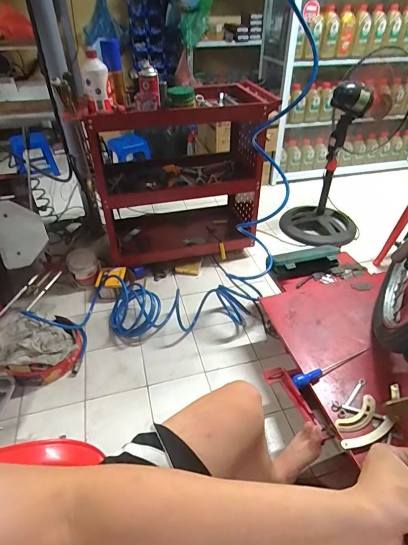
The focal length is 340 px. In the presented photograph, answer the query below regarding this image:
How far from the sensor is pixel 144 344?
1268 mm

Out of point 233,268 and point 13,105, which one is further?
point 13,105

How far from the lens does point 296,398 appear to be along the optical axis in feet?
3.164

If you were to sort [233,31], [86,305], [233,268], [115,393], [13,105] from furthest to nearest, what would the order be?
[233,31], [13,105], [233,268], [86,305], [115,393]

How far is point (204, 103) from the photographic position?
134.2cm

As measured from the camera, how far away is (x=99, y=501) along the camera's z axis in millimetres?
281

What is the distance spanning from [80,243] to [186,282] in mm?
587

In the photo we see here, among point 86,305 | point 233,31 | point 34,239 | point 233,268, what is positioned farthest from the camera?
point 233,31

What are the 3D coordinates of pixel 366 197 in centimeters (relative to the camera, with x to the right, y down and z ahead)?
(107.0, -49.6, 225.9)

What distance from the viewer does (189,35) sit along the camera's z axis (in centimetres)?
203.5

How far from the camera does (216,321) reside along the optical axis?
1.342 metres

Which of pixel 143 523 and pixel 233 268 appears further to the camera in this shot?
pixel 233 268

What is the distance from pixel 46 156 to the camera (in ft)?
6.888

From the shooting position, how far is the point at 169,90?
1096 mm

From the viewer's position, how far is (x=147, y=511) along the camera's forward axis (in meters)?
0.283

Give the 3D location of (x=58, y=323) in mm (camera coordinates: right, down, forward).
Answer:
(-511, 179, 1205)

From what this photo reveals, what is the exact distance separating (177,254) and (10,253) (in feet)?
2.161

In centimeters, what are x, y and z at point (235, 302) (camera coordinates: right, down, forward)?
(12.2, 11.6, 134.5)

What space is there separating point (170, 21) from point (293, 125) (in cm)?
93.0

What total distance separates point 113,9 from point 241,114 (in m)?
1.379

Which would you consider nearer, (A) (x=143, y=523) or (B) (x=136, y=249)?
(A) (x=143, y=523)

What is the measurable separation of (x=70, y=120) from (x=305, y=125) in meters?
1.283

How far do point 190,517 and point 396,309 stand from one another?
949 mm
